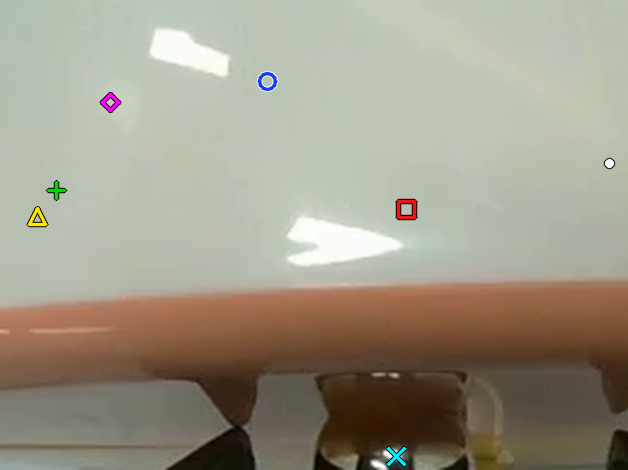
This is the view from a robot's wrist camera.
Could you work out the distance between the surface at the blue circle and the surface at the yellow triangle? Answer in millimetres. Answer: Roughly 30 mm
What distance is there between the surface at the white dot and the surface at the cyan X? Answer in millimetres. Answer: Roughly 63 mm
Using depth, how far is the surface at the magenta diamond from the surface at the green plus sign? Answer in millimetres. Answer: Roughly 11 mm
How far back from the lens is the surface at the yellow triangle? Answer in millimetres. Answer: Roughly 110 mm
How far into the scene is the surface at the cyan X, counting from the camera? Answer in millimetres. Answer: Roughly 141 mm
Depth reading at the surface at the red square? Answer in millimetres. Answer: Roughly 97 mm
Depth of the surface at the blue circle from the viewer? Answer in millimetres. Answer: Roughly 103 mm
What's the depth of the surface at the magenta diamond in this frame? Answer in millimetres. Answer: Roughly 109 mm
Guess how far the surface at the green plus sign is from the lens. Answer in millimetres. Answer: Roughly 110 mm
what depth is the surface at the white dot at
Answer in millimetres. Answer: Roughly 96 mm
